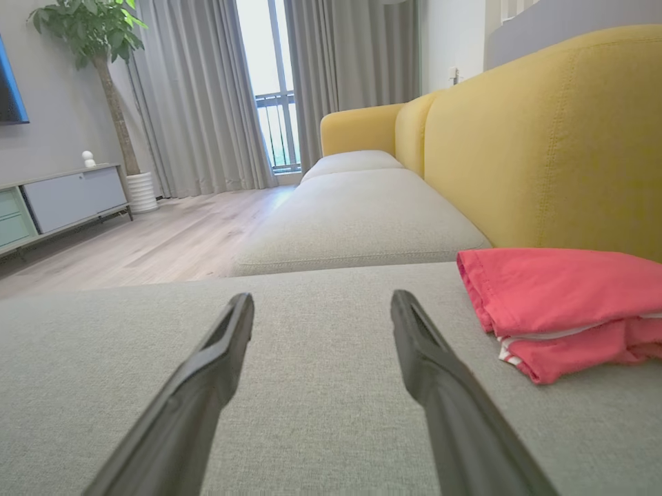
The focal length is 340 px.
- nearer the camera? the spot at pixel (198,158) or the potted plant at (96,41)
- The potted plant at (96,41).
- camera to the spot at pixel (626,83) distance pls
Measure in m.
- 0.497 m.
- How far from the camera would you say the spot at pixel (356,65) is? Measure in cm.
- 340.1 cm.
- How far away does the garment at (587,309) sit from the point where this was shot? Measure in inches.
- 10.3 in.
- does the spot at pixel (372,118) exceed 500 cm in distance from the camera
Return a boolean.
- False
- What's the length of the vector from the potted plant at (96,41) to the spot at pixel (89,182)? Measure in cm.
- 121.6 cm.
